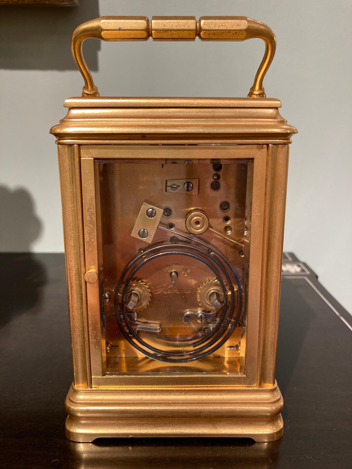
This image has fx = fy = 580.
[request] Width across the brass case, please.
[reply] 93 millimetres
[request] Please tell me how long the folding carriage clock handle is.
[reply] 85 millimetres
[request] From end to end, how long is the brass case?
[reply] 183 millimetres
